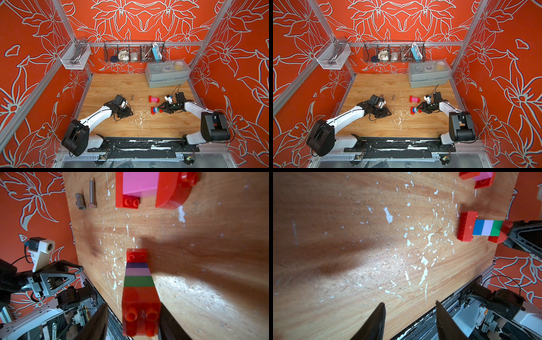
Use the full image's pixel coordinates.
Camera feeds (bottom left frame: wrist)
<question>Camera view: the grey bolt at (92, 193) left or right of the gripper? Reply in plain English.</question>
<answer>Compared with the jaws, the grey bolt at (92, 193) is off to the left.</answer>
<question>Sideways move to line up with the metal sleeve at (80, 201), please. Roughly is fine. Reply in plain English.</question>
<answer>The lateral shift required before the jaws line up with the metal sleeve at (80, 201) is 19 centimetres to the left.</answer>
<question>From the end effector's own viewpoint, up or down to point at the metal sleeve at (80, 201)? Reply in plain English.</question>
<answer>To point straight at the metal sleeve at (80, 201), the robot's hand shifts in its camera picture up.</answer>
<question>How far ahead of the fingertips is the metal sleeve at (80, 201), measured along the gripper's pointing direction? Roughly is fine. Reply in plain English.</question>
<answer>Measured along the approach axis, the fingertips are short of the metal sleeve at (80, 201) by 32 centimetres.</answer>
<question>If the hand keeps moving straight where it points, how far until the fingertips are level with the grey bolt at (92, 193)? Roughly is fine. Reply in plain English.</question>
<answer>The remaining forward travel before the fingers are even with the grey bolt at (92, 193) is 24 centimetres.</answer>
